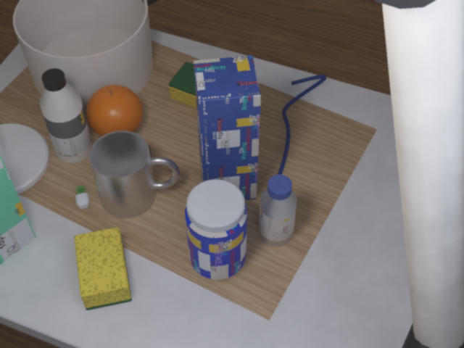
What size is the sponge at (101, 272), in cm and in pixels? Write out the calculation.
True size ≈ 9.6 cm
Edge pixels: (95, 231), (107, 306)
Apparent size = sqrt((107 - 95)^2 + (306 - 231)^2) = 76 px
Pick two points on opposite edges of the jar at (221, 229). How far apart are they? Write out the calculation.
True size ≈ 7.1 cm
Edge pixels: (186, 229), (246, 229)
Apparent size = 246 - 186 = 60 px
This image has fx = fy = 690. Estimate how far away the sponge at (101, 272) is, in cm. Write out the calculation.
Depth = focal length * true size / apparent size = 690 * 9.6 / 76 = 87.2 cm
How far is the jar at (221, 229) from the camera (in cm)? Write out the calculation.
Depth = focal length * true size / apparent size = 690 * 7.1 / 60 = 81.7 cm
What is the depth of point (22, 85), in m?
1.106
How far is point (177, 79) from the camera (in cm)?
106.8
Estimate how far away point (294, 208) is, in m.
0.872
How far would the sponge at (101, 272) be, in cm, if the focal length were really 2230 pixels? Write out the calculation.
Depth = focal length * true size / apparent size = 2230 * 9.6 / 76 = 281.7 cm
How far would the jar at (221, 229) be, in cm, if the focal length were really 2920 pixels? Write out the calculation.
Depth = focal length * true size / apparent size = 2920 * 7.1 / 60 = 345.5 cm
